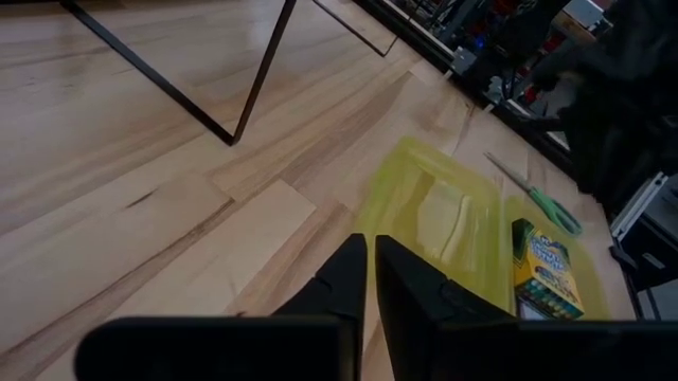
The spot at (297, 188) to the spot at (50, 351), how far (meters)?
Around 0.193 m.
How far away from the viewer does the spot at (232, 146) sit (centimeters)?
Maybe 30.0 cm.
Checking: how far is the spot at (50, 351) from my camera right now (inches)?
Looks like 6.4 in.
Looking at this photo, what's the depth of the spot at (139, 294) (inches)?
Around 7.7 in.
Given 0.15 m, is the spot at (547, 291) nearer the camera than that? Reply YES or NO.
NO
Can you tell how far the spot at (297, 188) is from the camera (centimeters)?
30.7 cm or so.
